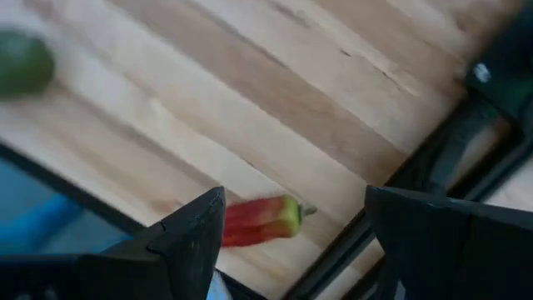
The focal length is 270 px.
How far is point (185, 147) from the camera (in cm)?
27.1
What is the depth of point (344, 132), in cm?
25.5
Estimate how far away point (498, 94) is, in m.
0.212
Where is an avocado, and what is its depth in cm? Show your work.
Pixel: (27, 59)
Edge pixels: (27, 32), (27, 93)
Apparent size = 93 - 32 = 61 px
Actual size ~ 5.3 cm
Depth = focal length * actual size / apparent size = 270 * 5.3 / 61 = 23.5 cm
